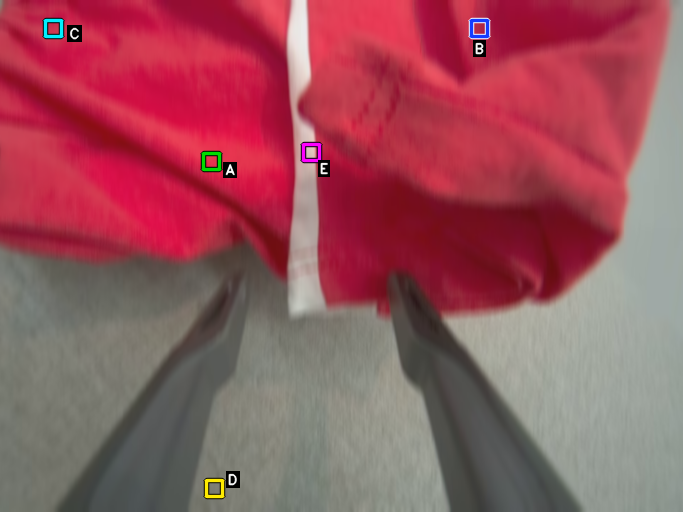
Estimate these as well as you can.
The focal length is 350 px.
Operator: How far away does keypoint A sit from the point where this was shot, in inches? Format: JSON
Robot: {"value_in": 3.8}
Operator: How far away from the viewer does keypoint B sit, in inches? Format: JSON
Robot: {"value_in": 3.9}
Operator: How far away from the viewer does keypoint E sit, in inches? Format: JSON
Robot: {"value_in": 4.0}
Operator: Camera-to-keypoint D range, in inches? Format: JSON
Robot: {"value_in": 4.1}
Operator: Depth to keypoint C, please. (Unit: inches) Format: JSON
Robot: {"value_in": 3.8}
